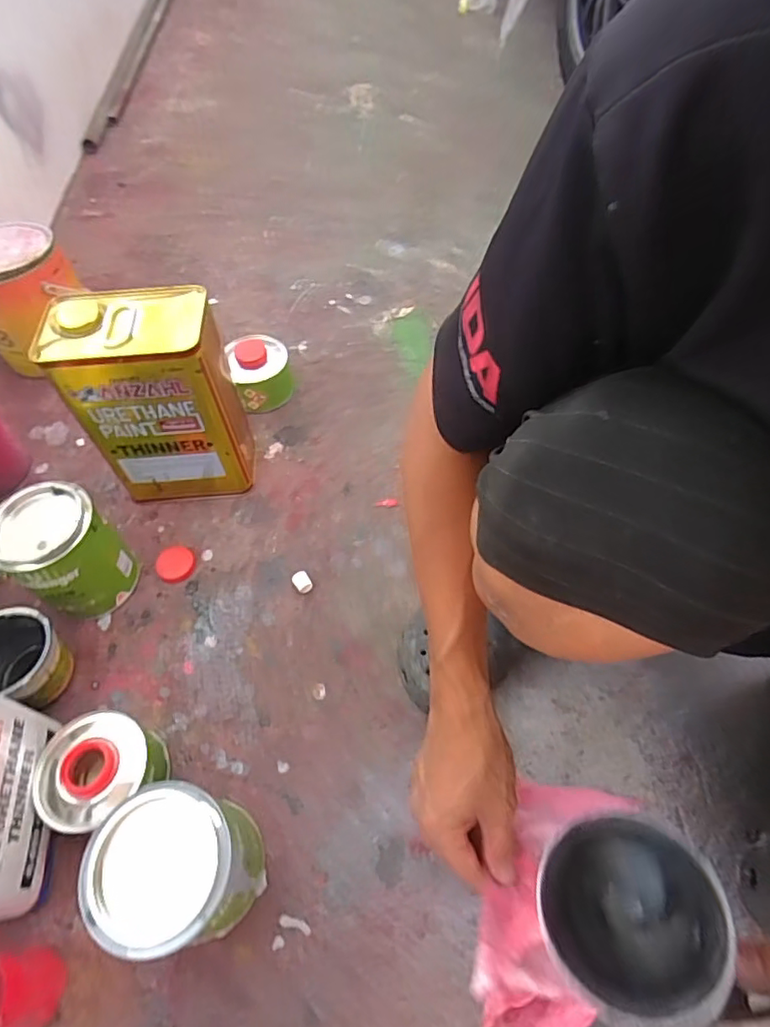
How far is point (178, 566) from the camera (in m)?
0.691
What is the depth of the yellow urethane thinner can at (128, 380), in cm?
67.5
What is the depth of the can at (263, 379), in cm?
82.8
